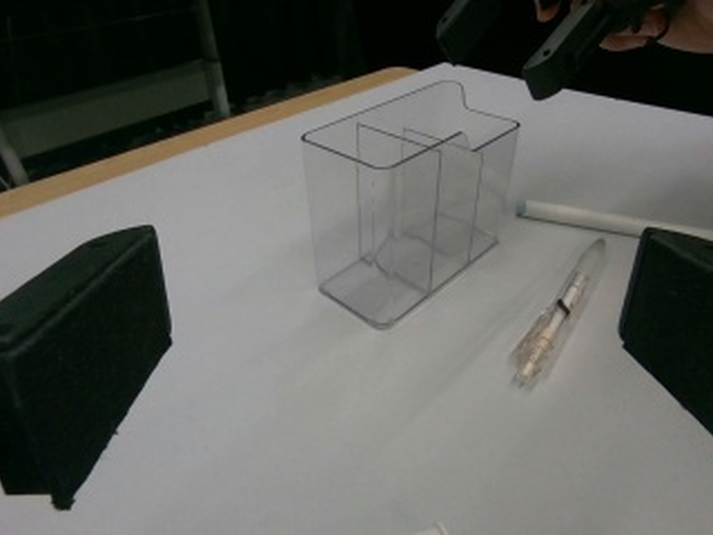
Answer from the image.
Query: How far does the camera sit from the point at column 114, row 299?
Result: 72 mm
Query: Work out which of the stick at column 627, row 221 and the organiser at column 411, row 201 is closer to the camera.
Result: the organiser
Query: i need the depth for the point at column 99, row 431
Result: 69 mm
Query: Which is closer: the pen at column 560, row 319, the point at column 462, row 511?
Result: the point at column 462, row 511
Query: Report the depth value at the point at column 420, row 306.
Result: 296 mm
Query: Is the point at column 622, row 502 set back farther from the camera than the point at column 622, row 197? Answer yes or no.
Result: no
